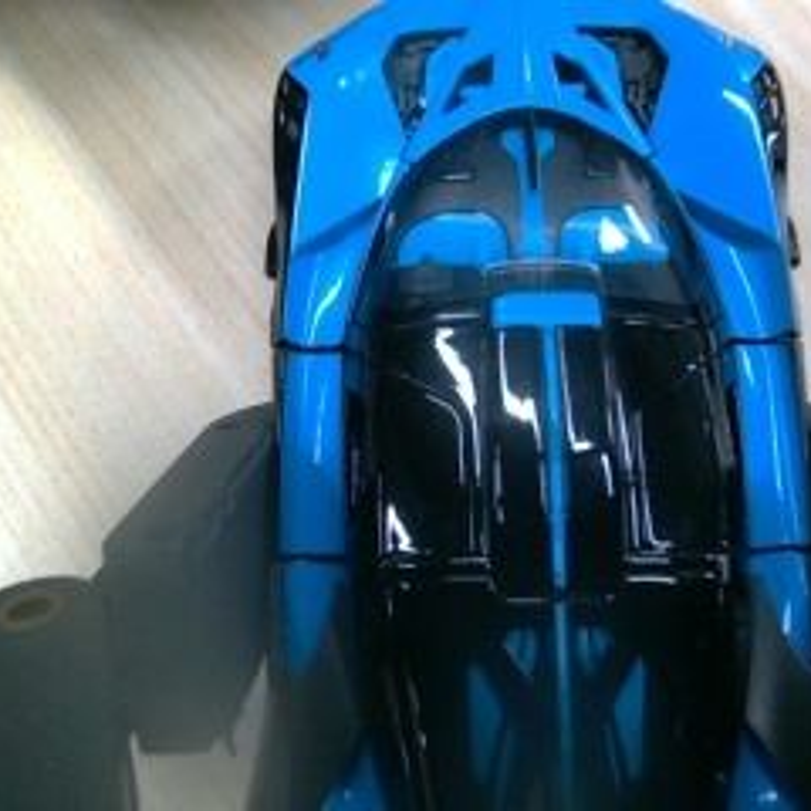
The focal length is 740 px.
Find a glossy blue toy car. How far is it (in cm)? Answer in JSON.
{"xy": [549, 650], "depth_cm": 6.7}
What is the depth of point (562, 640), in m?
0.07
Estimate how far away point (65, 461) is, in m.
0.11
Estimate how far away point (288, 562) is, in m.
0.07
